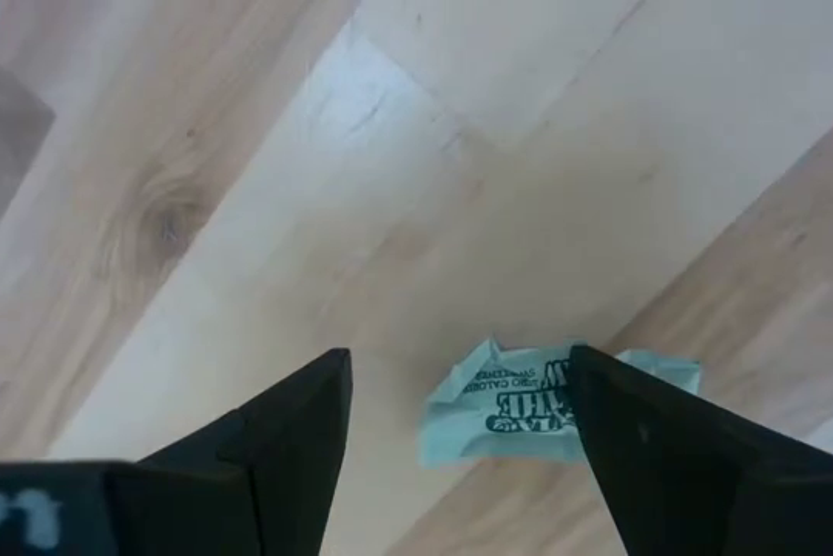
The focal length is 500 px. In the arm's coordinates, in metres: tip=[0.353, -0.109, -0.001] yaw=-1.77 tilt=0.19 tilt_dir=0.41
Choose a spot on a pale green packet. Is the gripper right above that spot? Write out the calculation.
Pale green packet: pixel (499, 411)
Spot straight below the gripper: (465, 357)
Offset right in the picture ≈ 0.008 m
Offset up in the picture ≈ -0.013 m
Picture right, in the arm's axes = (cos(yaw), sin(yaw)) = (cos(-1.77), sin(-1.77)) = (-0.198, -0.980)
Picture up, in the arm's axes = (-sin(yaw), cos(yaw)) = (0.980, -0.198)
Move = offset right × picture right + offset up × picture up = 0.008 × (-0.198, -0.980) + (-0.013) × (0.980, -0.198) = (-0.014, -0.005) m
Goal = tip + move = (0.353, -0.109) + (-0.014, -0.005) = (0.339, -0.114) m
Length of the move = √((-0.014)² + (-0.005)²) = 0.015 m
Lined up (within 0.02 m)? 0.015 < 0.02, so yes
